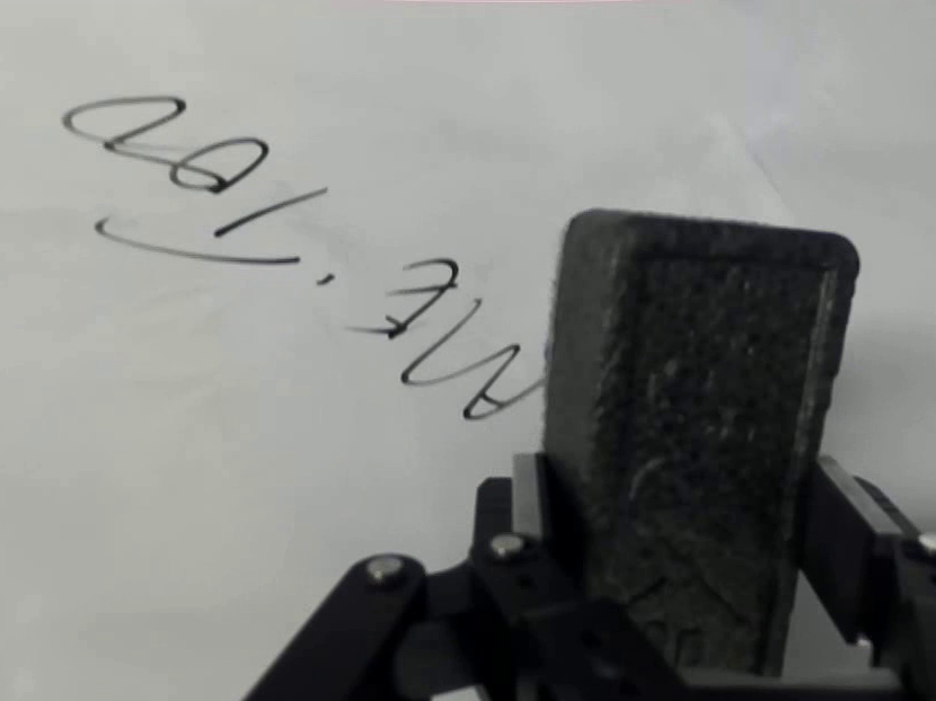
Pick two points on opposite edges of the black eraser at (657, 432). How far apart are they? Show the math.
Actual size ≈ 5.1 cm
Edge pixels: (545, 414), (814, 459)
Apparent size = √((814 − 545)² + (459 − 414)²) = 273 px
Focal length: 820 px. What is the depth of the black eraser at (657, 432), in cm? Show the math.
Depth = focal length × actual size / apparent size = 820 × 5.1 / 273 = 15.3 cm
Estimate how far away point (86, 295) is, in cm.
18.2
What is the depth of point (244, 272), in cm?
19.8
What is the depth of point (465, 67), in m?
0.242
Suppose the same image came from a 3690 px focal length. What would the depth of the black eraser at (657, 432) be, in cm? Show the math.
Depth = focal length × actual size / apparent size = 3690 × 5.1 / 273 = 68.9 cm
